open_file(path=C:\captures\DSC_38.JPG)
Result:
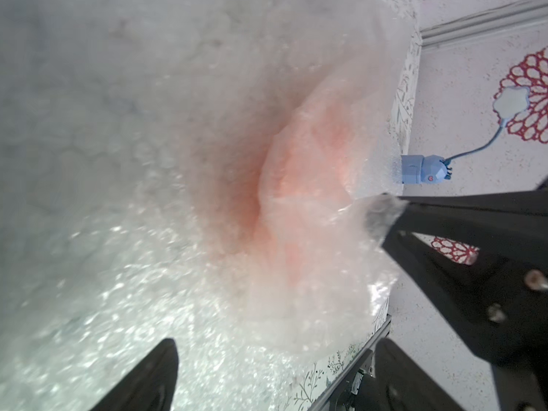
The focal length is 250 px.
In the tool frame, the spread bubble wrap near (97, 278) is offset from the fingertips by 0.084 metres left, 0.012 metres up and 0.024 metres forward.
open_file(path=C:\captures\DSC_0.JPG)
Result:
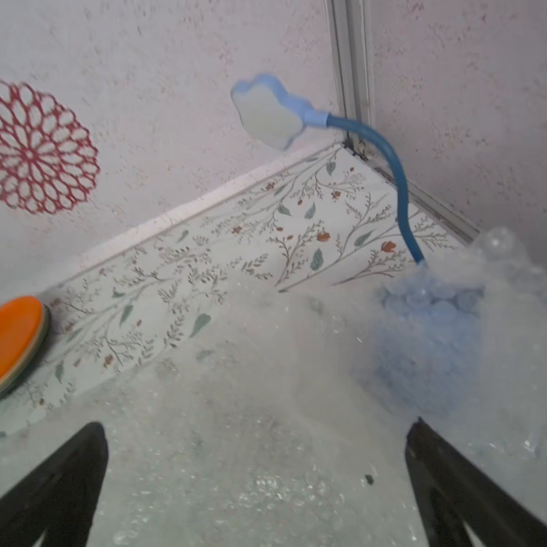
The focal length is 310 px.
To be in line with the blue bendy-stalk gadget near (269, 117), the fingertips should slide 0.006 metres right.
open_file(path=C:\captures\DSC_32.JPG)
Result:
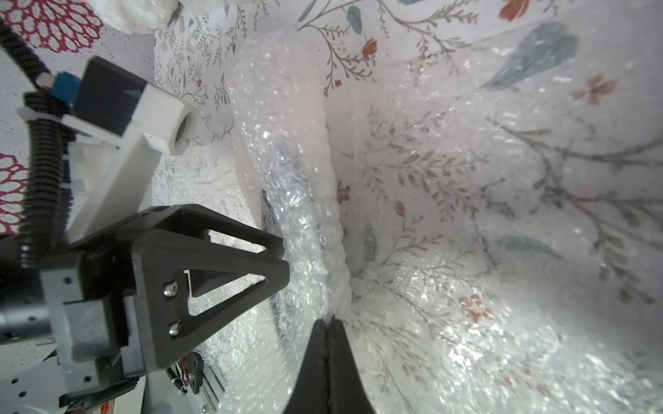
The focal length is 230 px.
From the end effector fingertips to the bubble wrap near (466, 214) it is 0.090 metres.
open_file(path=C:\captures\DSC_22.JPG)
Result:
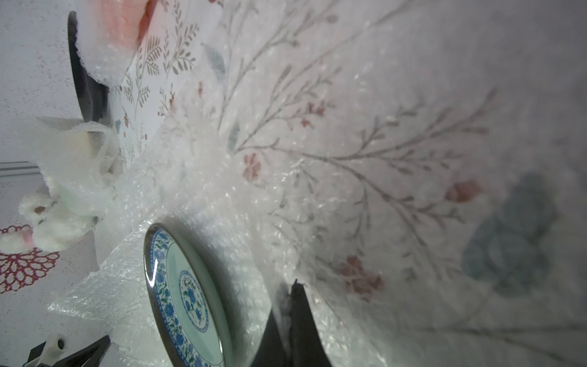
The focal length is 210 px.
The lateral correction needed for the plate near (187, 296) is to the left.
